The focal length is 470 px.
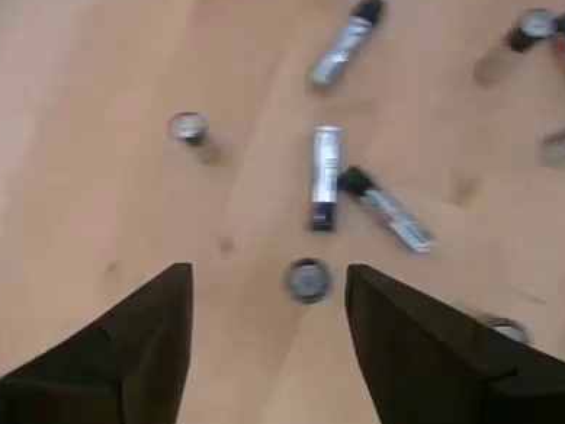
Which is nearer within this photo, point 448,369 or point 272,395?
point 448,369

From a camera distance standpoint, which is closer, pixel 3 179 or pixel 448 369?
pixel 448 369

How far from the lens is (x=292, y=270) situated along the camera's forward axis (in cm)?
19.5

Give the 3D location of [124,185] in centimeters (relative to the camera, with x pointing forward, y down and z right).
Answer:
(20.1, -1.2, -7.0)

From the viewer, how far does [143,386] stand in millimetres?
63

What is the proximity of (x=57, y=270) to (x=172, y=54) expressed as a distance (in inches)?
4.28

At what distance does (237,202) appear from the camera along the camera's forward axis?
19.8 centimetres

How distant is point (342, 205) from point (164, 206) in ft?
0.245

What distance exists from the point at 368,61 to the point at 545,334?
0.128 metres

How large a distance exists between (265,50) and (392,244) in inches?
3.88

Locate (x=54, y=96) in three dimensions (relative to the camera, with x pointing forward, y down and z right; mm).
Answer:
(205, -53, -105)

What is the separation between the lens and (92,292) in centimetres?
19.7

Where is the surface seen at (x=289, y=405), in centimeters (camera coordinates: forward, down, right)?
(19.1, 7.7, 0.2)

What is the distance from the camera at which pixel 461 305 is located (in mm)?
192

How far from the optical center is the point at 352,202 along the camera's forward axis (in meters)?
0.196

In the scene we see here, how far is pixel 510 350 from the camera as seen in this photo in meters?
0.069

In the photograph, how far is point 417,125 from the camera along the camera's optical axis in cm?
19.8

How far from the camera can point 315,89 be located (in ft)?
0.660

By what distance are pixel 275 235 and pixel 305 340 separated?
1.72 inches

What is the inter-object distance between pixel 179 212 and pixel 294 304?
0.202 ft
